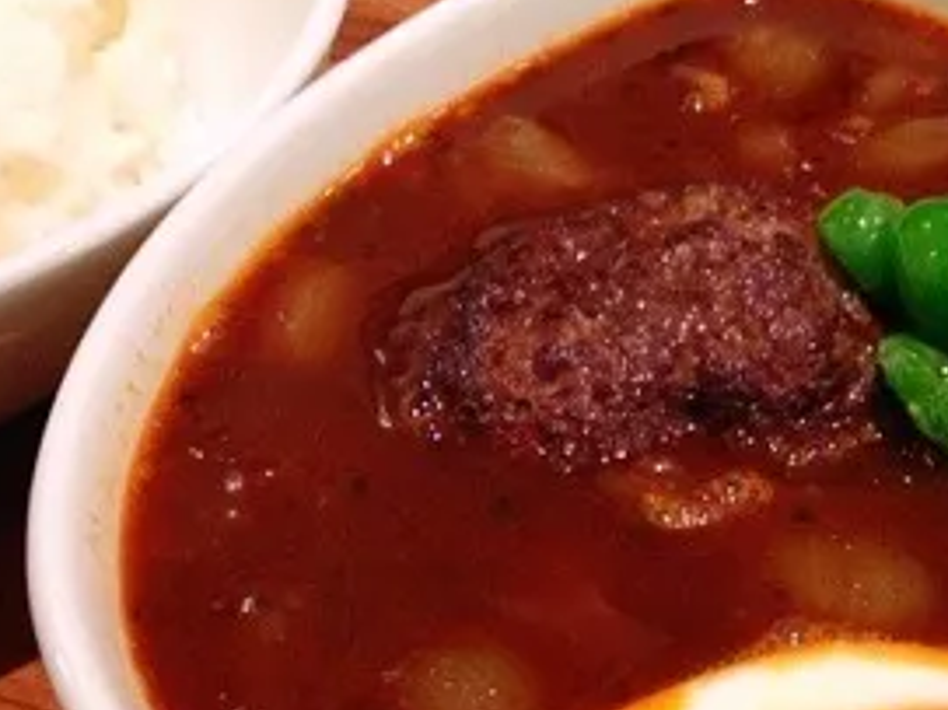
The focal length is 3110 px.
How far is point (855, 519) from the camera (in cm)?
26.8
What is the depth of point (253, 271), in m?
0.291
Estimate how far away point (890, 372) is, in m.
0.274
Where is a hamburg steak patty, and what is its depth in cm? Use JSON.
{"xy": [641, 334], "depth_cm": 27.4}
